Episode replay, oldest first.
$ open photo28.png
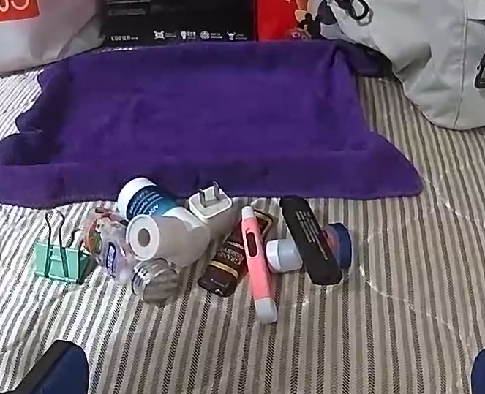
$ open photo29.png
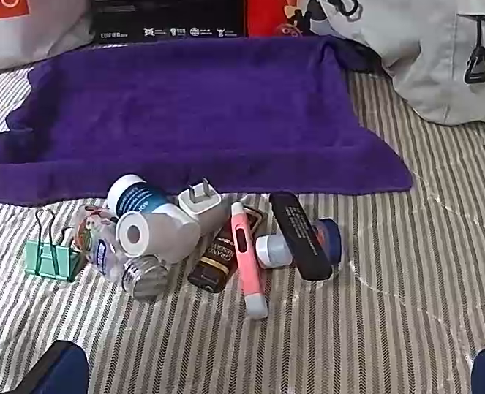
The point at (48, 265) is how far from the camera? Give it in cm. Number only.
32.2
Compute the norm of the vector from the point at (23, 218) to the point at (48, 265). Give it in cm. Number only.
7.6
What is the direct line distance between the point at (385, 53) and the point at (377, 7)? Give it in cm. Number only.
4.8
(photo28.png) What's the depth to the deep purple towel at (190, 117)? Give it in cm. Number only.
45.3
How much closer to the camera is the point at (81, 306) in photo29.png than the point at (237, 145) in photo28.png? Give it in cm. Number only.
11.2
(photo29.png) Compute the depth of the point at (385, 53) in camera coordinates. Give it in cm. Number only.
41.2
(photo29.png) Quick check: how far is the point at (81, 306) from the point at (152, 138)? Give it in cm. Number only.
18.3
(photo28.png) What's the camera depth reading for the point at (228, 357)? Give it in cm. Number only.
27.5
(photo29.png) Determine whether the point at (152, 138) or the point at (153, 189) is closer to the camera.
point at (153, 189)
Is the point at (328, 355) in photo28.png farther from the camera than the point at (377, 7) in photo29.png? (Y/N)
N
